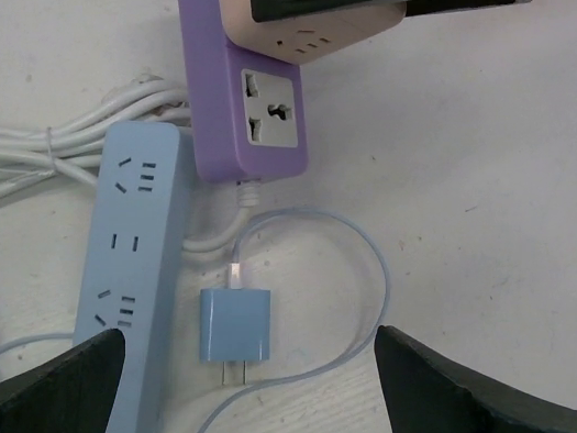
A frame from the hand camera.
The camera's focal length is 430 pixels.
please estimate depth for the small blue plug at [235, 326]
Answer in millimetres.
I'd estimate 248 millimetres.

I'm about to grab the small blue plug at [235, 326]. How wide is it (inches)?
Best guess: 1.6 inches.

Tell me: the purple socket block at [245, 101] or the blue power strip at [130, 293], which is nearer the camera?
The purple socket block, by the look of it.

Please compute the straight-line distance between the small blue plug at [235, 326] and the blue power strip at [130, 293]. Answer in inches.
Somewhere around 2.4 inches.

